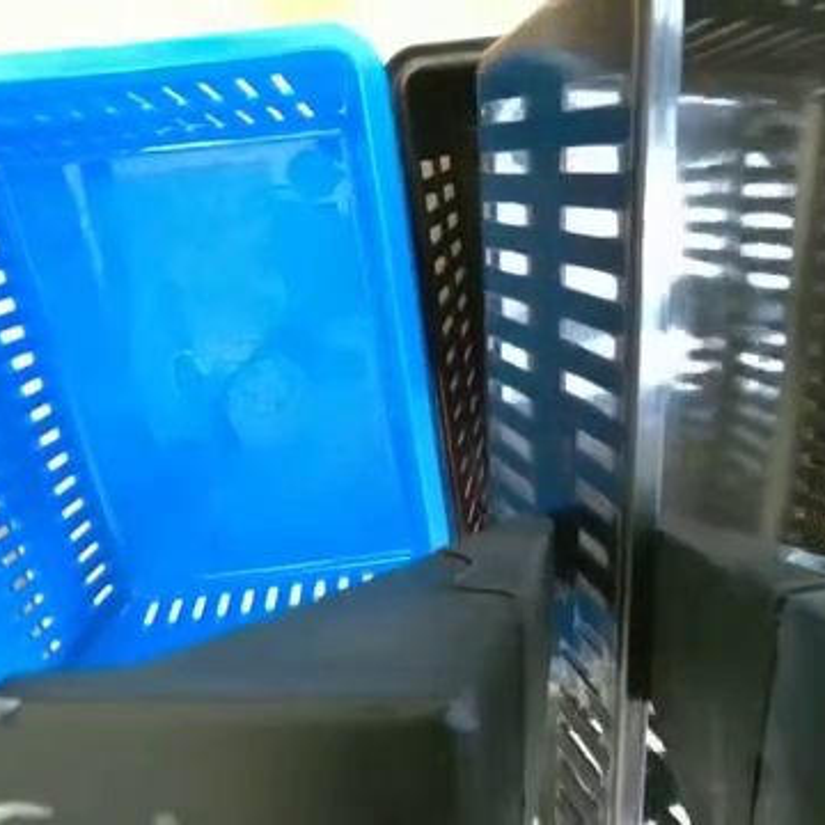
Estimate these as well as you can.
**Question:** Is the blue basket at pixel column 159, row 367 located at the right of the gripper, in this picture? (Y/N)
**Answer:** N.

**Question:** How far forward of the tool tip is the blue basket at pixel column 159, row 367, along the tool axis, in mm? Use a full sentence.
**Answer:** Looking down the gripper's axis, the fingertips are behind the blue basket at pixel column 159, row 367 by 152 mm.

